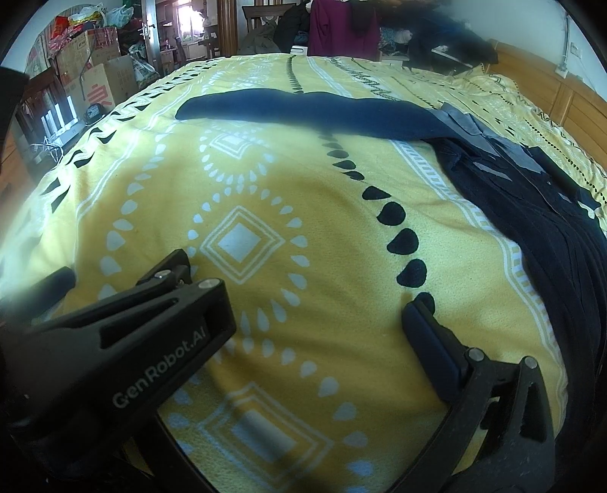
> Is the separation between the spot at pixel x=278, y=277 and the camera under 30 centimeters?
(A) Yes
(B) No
A
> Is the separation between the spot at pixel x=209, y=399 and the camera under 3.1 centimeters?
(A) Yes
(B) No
B
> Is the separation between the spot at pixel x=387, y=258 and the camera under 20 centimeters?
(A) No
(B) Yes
B
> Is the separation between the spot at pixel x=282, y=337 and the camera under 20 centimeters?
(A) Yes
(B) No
A
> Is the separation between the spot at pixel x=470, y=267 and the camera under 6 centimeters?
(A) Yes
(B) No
B
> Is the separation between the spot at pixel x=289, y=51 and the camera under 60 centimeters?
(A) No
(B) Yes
A
